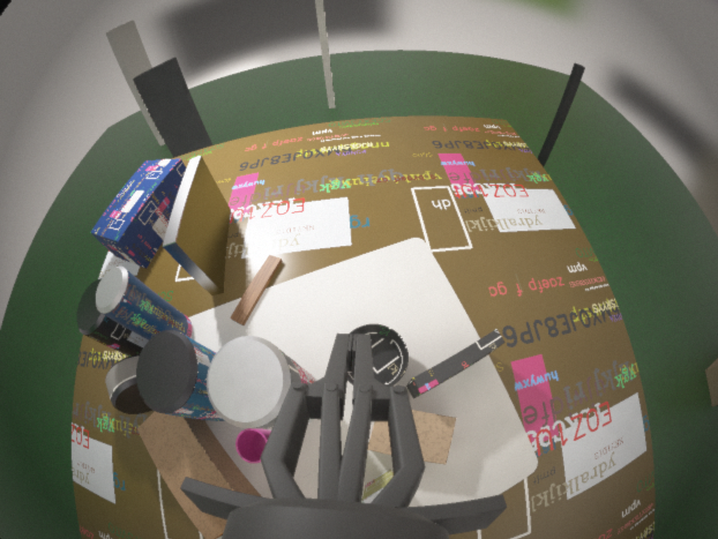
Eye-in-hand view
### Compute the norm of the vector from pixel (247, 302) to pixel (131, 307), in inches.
5.7 inches

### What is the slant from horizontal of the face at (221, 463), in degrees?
89°

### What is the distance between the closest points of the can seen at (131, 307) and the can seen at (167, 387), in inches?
1.7 inches

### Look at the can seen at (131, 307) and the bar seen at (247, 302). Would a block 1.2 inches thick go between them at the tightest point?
yes

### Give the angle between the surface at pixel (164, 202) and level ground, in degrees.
90°

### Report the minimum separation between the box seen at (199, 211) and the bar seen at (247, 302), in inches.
1.4 inches

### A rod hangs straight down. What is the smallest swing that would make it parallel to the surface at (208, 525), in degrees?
90°

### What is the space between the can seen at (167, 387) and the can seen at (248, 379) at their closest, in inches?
0.7 inches

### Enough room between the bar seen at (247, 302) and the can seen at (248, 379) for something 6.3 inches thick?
no

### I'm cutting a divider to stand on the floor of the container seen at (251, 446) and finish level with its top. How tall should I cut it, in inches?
1.3 inches

